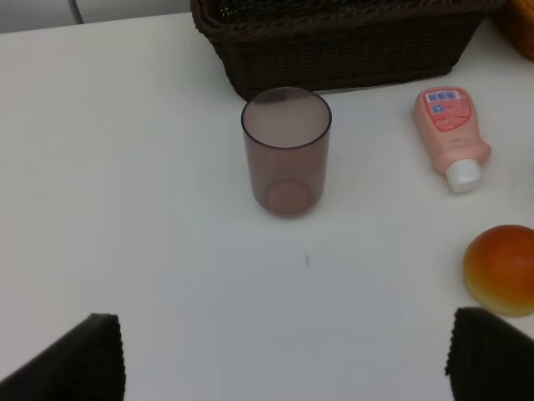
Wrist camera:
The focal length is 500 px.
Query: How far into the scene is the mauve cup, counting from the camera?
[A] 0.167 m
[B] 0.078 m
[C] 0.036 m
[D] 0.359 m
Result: D
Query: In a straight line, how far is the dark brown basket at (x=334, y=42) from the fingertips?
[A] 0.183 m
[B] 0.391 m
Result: B
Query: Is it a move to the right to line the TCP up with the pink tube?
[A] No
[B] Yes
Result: B
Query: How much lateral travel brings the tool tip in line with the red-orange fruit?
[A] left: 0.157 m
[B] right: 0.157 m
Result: B
